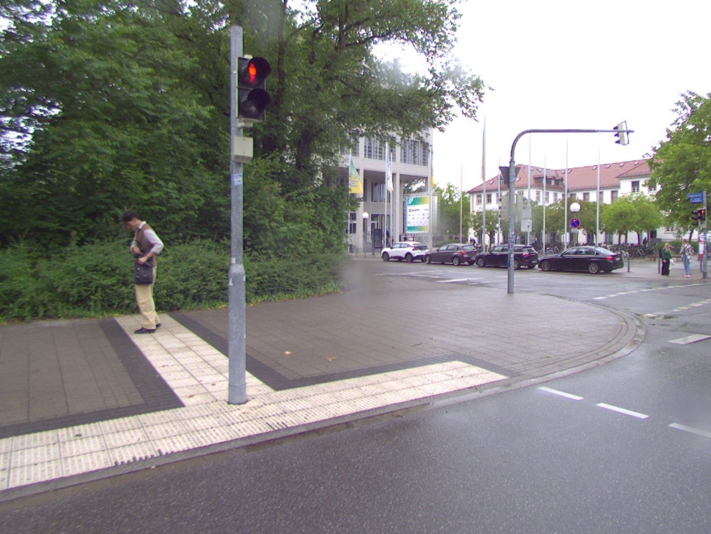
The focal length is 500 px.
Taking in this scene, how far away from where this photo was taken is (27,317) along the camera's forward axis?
8602 millimetres

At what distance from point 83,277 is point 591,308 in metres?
11.0

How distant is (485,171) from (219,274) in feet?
90.7

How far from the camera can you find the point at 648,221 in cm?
4591

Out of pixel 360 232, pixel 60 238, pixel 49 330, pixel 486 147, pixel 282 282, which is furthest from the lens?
pixel 360 232

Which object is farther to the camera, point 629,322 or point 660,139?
point 660,139

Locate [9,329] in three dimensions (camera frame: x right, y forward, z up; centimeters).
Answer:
(-535, 792, -92)

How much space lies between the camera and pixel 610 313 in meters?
11.2

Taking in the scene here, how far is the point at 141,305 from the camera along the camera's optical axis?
785 cm

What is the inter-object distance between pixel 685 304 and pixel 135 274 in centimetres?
1274

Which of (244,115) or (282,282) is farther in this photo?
(282,282)

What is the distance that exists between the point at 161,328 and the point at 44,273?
7.93 ft

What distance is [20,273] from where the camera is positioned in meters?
8.91

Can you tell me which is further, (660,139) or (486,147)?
(486,147)

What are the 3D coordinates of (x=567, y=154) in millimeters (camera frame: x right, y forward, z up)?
(17664, 41170, 9015)

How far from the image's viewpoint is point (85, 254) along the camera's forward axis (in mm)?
9355

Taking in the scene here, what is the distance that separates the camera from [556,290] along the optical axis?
676 inches

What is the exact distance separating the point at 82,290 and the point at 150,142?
3.97m

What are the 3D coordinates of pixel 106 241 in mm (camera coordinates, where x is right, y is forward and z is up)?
(-5289, 10745, 528)

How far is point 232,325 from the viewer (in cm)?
856

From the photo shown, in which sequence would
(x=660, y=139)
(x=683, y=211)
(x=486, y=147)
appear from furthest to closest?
(x=486, y=147)
(x=660, y=139)
(x=683, y=211)

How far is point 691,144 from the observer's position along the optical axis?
2632 centimetres

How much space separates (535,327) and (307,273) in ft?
19.4
